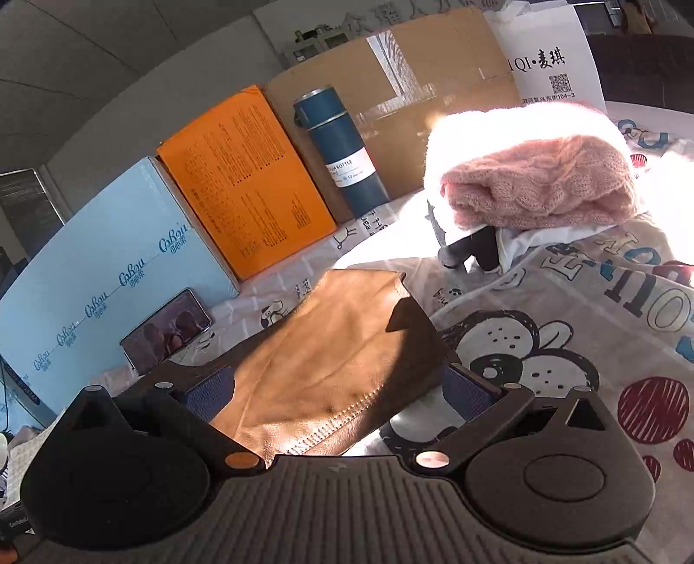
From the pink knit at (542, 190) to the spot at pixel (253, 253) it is 45.8 centimetres.
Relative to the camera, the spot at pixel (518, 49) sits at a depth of 43.5 centimetres.
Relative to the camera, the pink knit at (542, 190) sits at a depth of 21.2 centimetres.
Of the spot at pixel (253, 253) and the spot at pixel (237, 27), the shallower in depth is the spot at pixel (253, 253).
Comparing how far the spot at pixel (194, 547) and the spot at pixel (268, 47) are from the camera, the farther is the spot at pixel (268, 47).
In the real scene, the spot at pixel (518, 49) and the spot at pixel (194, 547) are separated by 75.6 centimetres, point to point.
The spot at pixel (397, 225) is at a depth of 39.9 centimetres.
